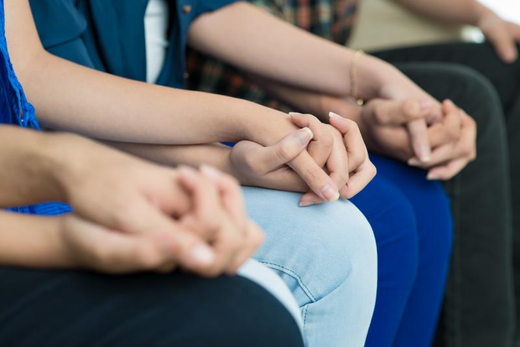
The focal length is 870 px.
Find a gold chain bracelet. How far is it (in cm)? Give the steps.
Location: (355, 77)
Edges: (355, 51), (355, 102)
Apparent size = 102 - 51 = 51 px
Real size: about 5.5 cm
Depth = focal length * real size / apparent size = 870 * 5.5 / 51 = 93.8 cm
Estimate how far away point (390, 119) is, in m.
0.852
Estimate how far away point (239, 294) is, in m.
0.522
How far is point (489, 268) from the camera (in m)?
1.014
